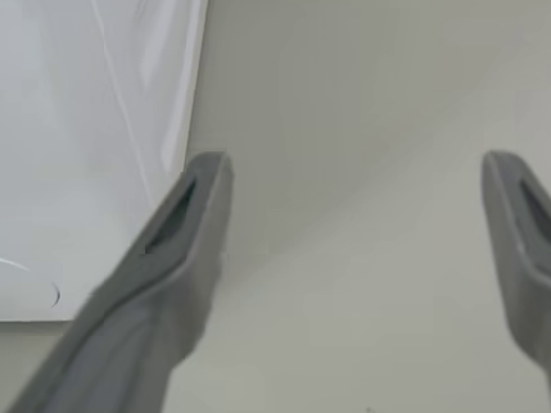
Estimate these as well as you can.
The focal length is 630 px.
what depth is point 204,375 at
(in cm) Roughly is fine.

50 centimetres

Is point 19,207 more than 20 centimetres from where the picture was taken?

yep

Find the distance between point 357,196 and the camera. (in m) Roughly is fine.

0.59 metres

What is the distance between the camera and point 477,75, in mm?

675 millimetres

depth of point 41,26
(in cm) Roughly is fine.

26 centimetres

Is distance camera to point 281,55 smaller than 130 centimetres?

yep

